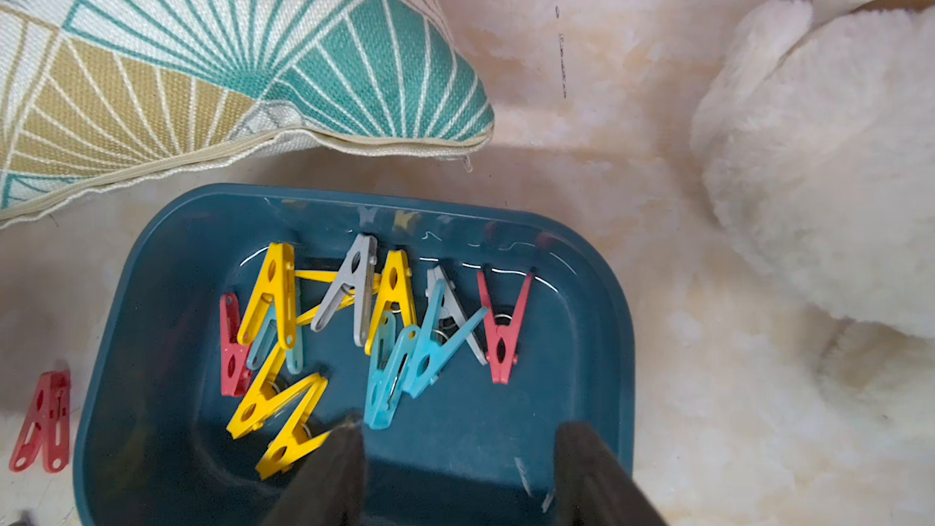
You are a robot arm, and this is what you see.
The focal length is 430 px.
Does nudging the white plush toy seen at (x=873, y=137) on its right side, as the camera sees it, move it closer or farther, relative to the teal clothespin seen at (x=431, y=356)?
closer
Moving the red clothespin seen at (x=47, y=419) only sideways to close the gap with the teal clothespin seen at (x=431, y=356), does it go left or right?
right
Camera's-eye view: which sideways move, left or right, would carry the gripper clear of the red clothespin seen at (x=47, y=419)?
right
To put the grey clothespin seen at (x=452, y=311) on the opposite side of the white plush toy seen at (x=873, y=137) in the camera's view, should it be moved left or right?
right
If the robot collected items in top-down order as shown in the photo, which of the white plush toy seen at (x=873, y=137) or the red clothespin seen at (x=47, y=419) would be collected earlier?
the white plush toy
